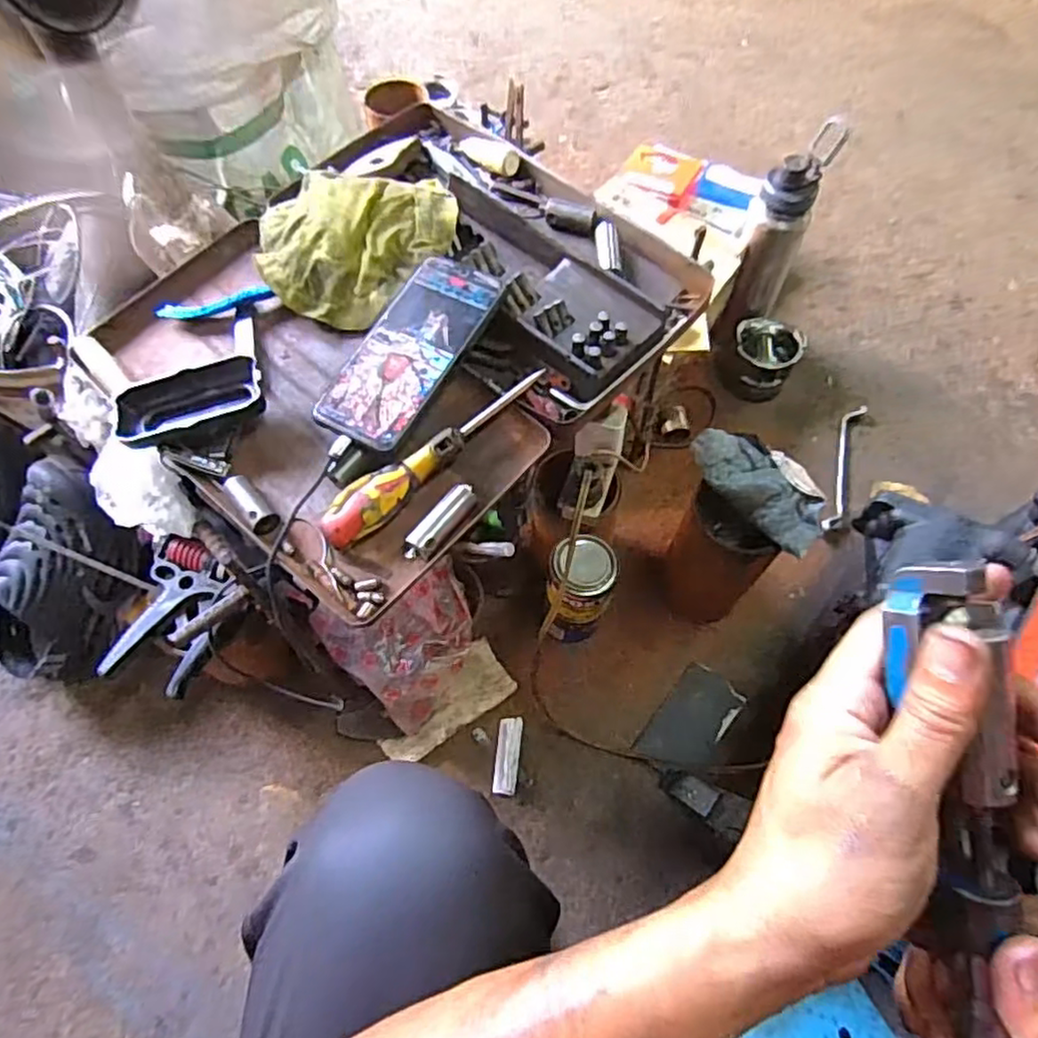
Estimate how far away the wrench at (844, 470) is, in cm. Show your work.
Edges: (855, 408), (833, 533)
Physical span across the view ≈ 17.3 cm
Apparent span = √((855 - 833)² + (533 - 408)²) = 127 px
Focal length ≈ 680 px
Distance from the camera = focal length · physical span / apparent span = 680 · 17.3 / 127 = 92.6 cm
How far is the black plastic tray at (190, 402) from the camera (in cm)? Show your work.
Edges: (114, 429), (263, 388)
Physical span across the view ≈ 11.7 cm
Apparent span = √((263 - 114)² + (429 - 388)²) = 155 px
Distance from the camera = focal length · physical span / apparent span = 680 · 11.7 / 155 = 51.3 cm
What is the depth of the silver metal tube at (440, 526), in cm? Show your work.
Edges: (473, 487), (407, 558)
Physical span across the view ≈ 6.9 cm
Apparent span = √((473 - 407)² + (558 - 487)²) = 97 px
Distance from the camera = focal length · physical span / apparent span = 680 · 6.9 / 97 = 48.4 cm
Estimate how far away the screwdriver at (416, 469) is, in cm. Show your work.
Edges: (334, 549), (539, 369)
Physical span across the view ≈ 20.0 cm
Apparent span = √((539 - 334)² + (549 - 369)²) = 273 px
Distance from the camera = focal length · physical span / apparent span = 680 · 20.0 / 273 = 49.8 cm
